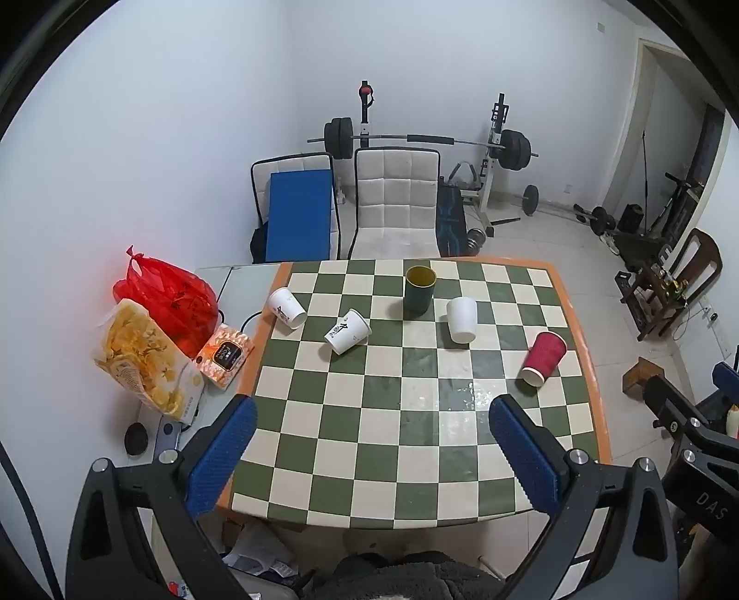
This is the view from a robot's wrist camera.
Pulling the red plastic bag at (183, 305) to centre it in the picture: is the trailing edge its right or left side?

left

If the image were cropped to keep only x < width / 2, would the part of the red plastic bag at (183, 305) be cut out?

no

